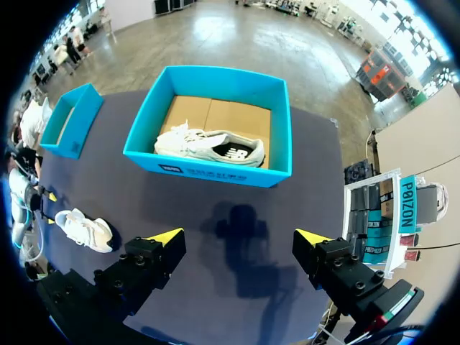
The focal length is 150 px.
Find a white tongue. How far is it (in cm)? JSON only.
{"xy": [211, 141], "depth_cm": 31.7}
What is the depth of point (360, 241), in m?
0.916
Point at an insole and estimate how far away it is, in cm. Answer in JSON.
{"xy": [231, 150], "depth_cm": 39.0}
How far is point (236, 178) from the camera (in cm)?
36.2
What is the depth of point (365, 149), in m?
1.621
